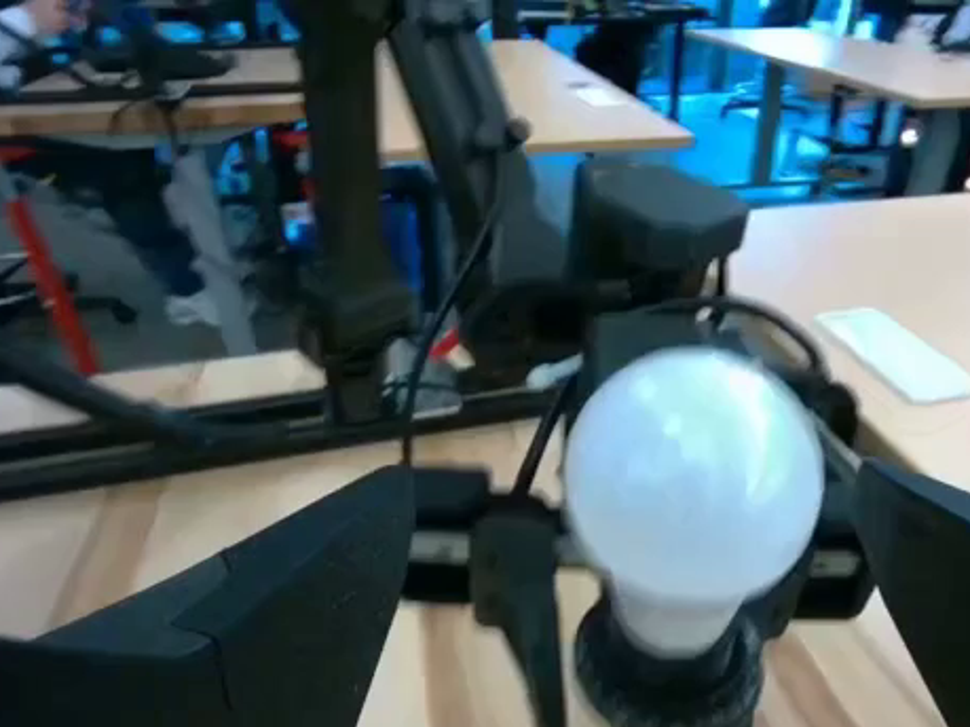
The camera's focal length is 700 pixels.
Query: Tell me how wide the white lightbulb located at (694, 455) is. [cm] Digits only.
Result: 5.8
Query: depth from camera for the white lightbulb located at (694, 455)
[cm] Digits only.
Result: 14.2
